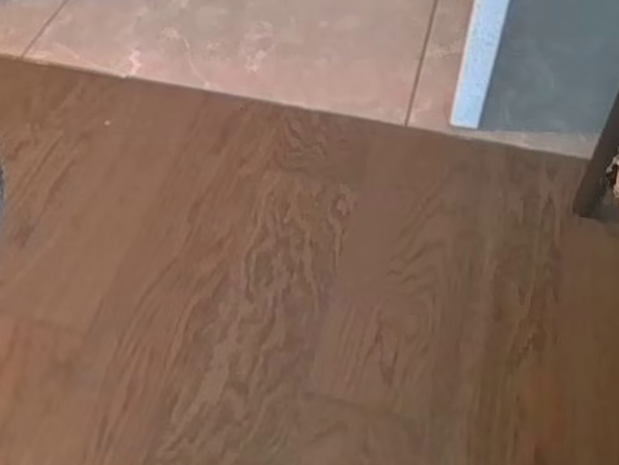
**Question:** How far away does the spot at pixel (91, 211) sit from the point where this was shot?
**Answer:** 100.1 centimeters

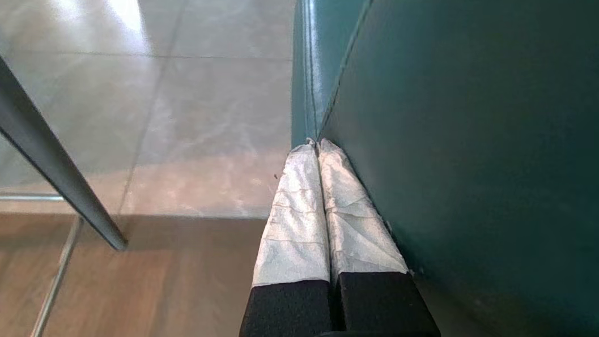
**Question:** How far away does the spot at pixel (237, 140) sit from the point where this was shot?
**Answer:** 97.3 centimeters

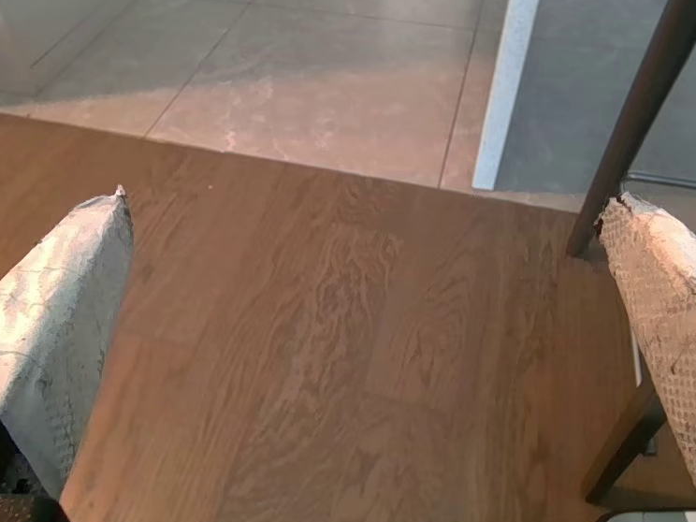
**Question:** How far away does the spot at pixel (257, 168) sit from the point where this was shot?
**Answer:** 114.9 centimeters

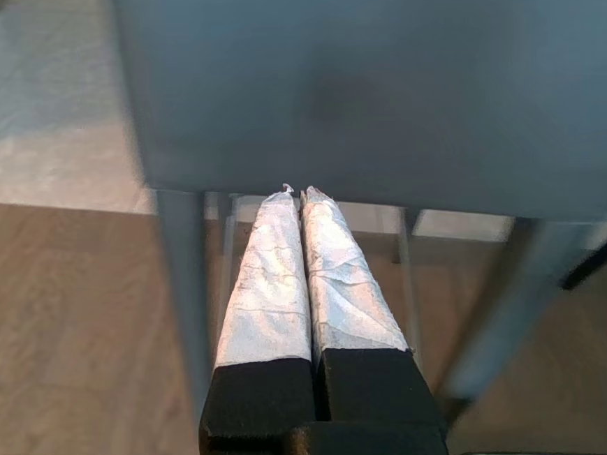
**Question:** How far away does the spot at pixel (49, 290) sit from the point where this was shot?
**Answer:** 88.0 centimeters

